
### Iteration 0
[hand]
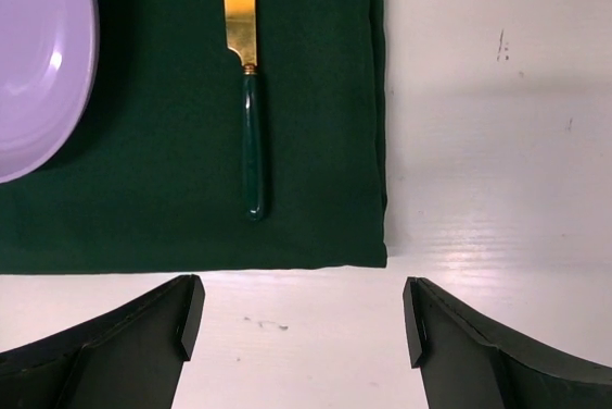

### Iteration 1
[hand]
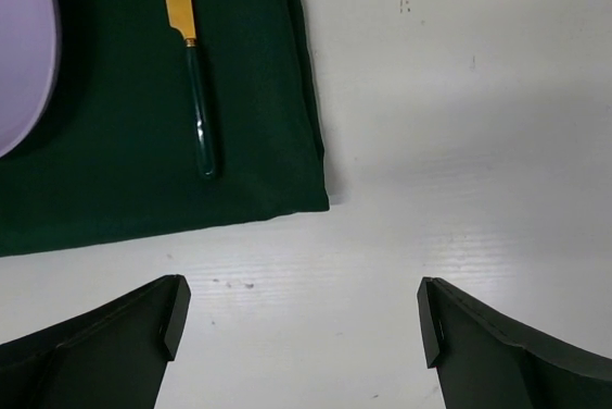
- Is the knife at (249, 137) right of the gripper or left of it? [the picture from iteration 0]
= left
